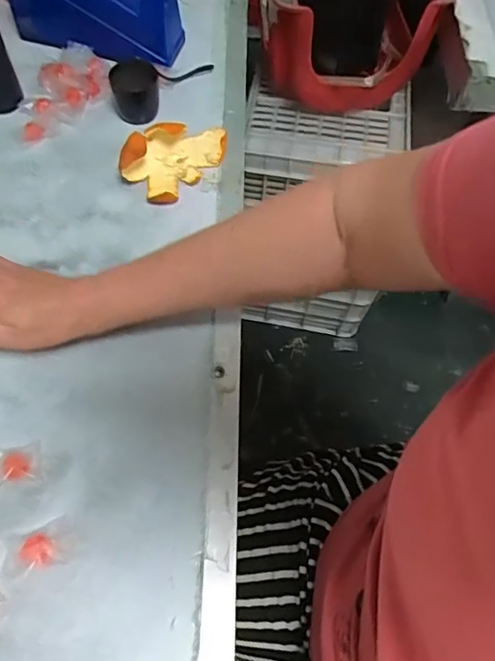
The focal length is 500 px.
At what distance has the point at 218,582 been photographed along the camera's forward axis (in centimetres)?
37.4

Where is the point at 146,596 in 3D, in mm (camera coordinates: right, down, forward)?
(-73, 193, 366)

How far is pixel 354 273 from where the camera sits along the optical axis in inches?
14.62

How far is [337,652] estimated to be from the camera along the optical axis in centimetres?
35.3

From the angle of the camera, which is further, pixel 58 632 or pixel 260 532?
pixel 260 532

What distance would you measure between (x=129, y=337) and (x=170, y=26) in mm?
411

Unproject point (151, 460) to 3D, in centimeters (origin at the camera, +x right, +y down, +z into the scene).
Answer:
(-7.9, 10.6, 41.3)

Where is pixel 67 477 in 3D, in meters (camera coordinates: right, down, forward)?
(-0.143, 0.116, 0.400)

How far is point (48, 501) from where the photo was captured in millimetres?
390

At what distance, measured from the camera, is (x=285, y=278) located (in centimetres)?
38.6

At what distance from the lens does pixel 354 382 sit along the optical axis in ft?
3.75

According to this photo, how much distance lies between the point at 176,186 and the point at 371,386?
2.443 ft

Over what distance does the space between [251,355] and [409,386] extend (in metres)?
0.36

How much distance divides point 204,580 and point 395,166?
1.050 feet

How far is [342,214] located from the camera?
34.7 cm

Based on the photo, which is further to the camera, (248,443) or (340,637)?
(248,443)

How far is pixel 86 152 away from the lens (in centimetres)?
55.6

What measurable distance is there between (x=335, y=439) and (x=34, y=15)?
872mm

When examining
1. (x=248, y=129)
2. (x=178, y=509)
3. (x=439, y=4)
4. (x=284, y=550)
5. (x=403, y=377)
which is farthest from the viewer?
(x=403, y=377)

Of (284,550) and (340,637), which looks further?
(284,550)

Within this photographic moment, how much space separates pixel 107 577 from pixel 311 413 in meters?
0.76

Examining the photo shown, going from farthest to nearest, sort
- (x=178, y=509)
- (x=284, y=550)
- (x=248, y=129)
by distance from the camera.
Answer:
1. (x=248, y=129)
2. (x=284, y=550)
3. (x=178, y=509)

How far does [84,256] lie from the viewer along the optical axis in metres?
0.51
